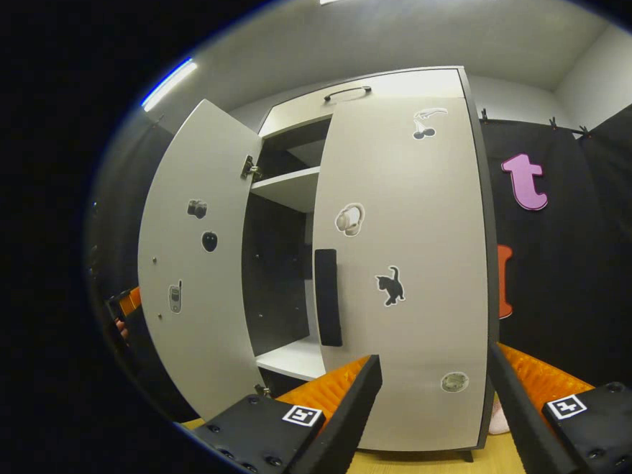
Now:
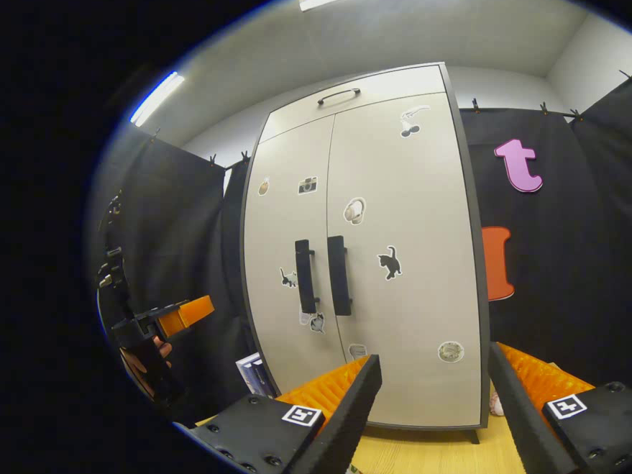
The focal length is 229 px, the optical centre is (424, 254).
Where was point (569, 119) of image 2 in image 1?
[577, 136]
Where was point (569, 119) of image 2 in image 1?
[578, 135]
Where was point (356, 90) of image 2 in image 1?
[367, 89]
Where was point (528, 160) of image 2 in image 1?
[535, 176]
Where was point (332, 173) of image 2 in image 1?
[329, 175]
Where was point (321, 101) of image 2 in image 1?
[328, 97]
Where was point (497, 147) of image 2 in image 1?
[504, 162]
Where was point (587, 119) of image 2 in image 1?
[595, 137]
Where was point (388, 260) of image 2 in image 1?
[389, 283]
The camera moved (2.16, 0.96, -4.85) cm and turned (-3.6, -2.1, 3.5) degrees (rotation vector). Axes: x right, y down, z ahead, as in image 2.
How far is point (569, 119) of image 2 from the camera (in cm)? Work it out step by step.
Match in image 1: (578, 135)
Lens distortion: too large to triangulate
Depth ≈ 83.8 cm
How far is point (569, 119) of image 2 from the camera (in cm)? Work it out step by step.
Match in image 1: (578, 135)
Lens distortion: too large to triangulate
Depth ≈ 83.9 cm
